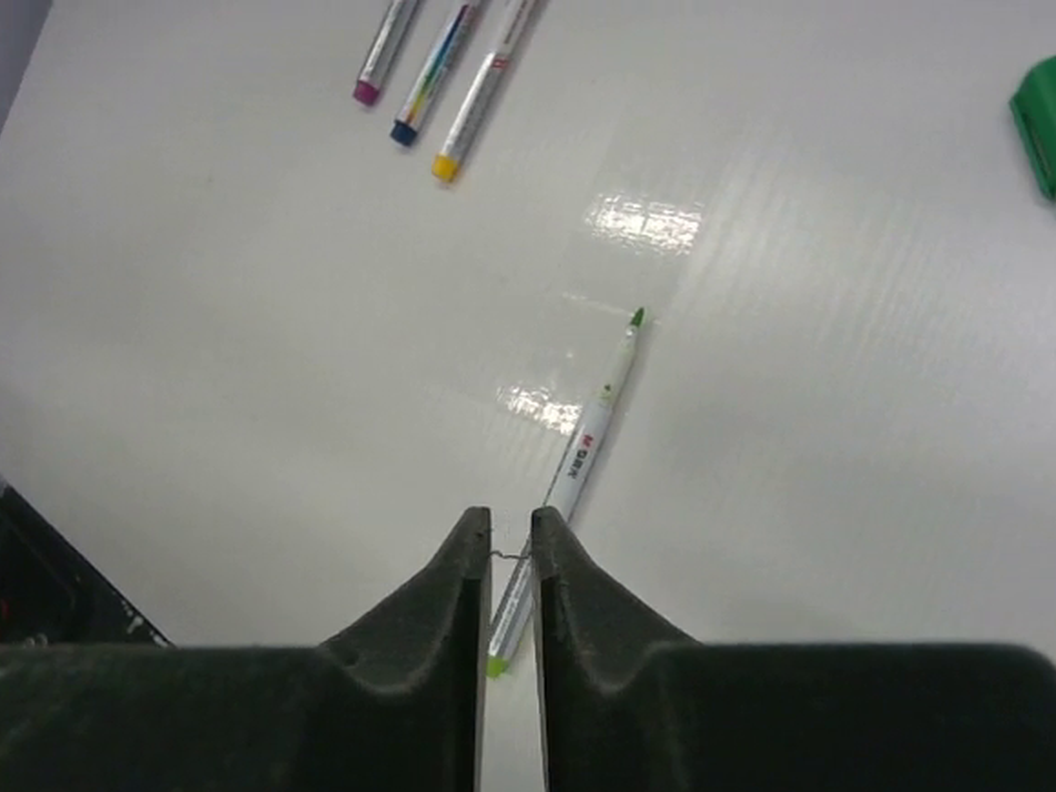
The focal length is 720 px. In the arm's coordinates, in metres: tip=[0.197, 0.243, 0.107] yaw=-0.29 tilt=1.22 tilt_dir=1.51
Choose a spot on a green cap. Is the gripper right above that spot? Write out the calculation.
Green cap: pixel (1047, 108)
Going straight down, the gripper lands at: (667, 560)
Gap right in the image ≈ 0.116 m
Gap up in the image ≈ 0.111 m
Image right, in the arm's axes = (cos(yaw), sin(yaw)) = (cos(-0.29), sin(-0.29)) = (0.958, -0.286)
Image up, in the arm's axes = (-sin(yaw), cos(yaw)) = (0.286, 0.958)
Move = gap right × image right + gap up × image up = 0.116 × (0.958, -0.286) + 0.111 × (0.286, 0.958) = (0.143, 0.073) m
Goal = tip + move = (0.197, 0.243) + (0.143, 0.073) = (0.340, 0.316) m
Distance to move = √(0.143² + 0.073²) = 0.161 m
Lined up (within 0.02 m)? 0.161 ≥ 0.02, so no
